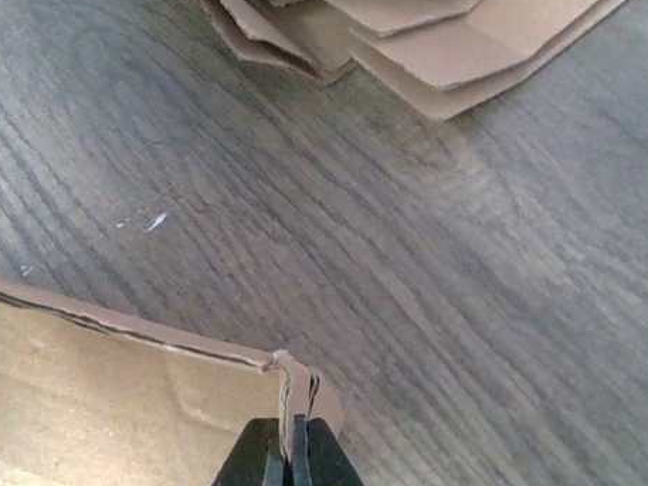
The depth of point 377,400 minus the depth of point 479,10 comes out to -6.0 centimetres.
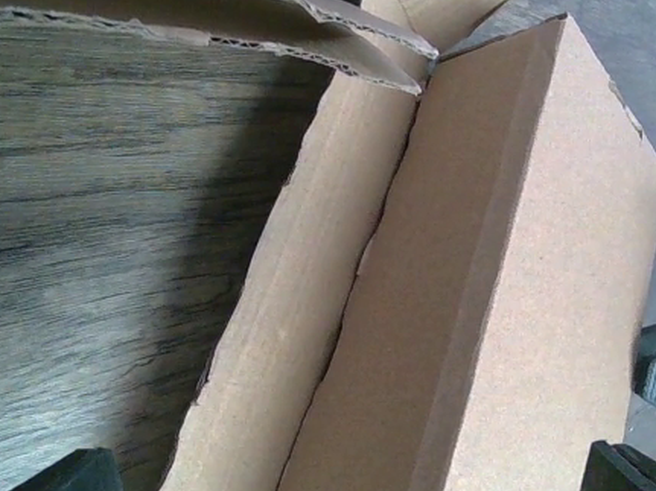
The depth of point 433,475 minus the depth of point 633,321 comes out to -7.2 centimetres.
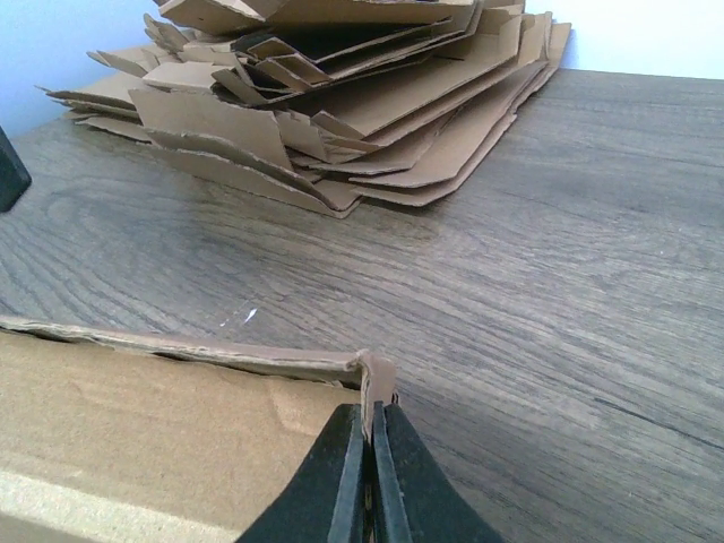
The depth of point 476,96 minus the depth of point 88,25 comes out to -21.2 centimetres.
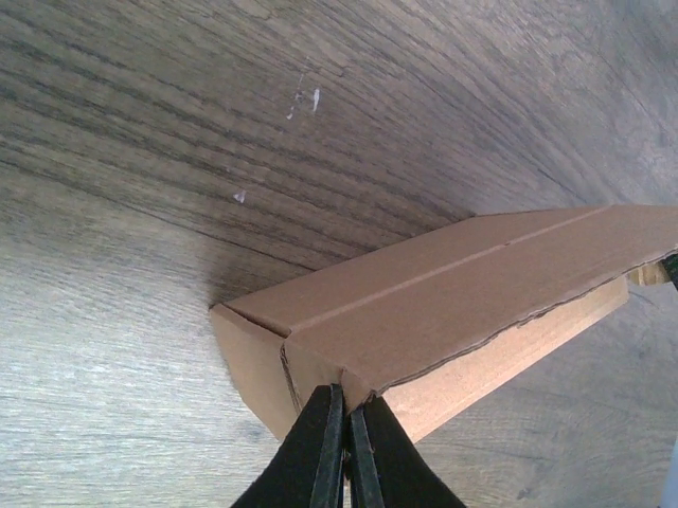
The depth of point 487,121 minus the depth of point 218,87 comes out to 9.1 centimetres.
